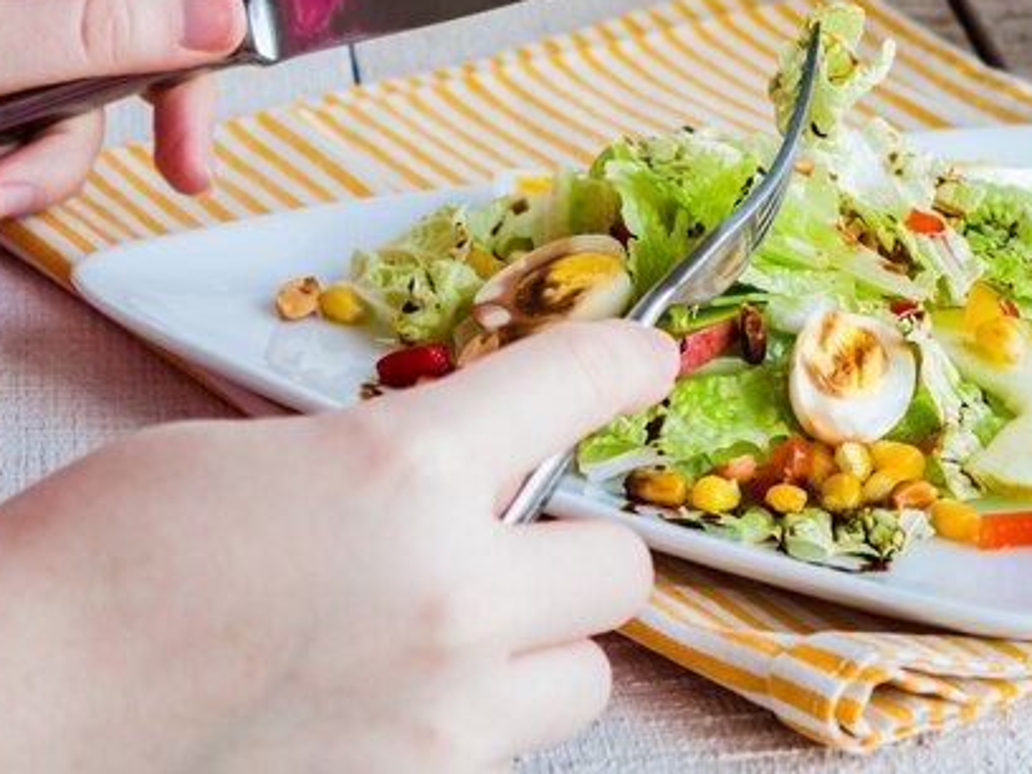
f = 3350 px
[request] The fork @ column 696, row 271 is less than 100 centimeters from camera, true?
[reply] yes
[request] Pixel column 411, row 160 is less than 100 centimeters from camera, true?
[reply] yes
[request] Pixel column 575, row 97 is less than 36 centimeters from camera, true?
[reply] no
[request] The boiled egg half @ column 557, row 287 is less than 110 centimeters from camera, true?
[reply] yes
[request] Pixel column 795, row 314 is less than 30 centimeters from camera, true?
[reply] no
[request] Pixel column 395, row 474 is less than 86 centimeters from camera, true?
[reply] yes
